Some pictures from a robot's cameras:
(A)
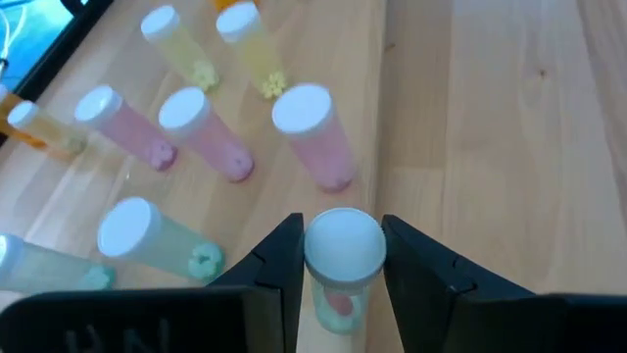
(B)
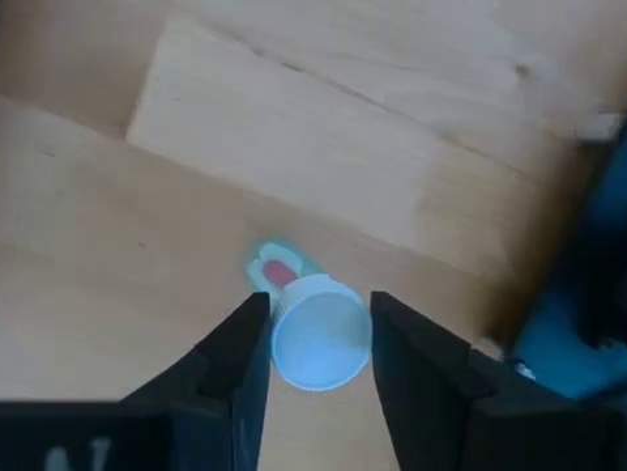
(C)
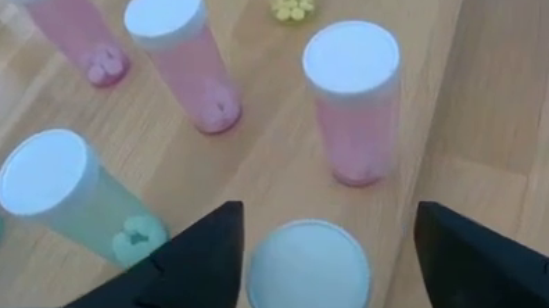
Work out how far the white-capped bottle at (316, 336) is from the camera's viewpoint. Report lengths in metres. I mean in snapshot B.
approx. 0.102 m
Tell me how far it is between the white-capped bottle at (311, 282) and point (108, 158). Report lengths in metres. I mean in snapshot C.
approx. 0.135 m
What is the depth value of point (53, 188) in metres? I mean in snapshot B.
approx. 0.138 m
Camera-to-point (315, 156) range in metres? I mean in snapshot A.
approx. 0.150 m
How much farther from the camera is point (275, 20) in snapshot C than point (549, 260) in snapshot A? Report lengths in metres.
0.046 m
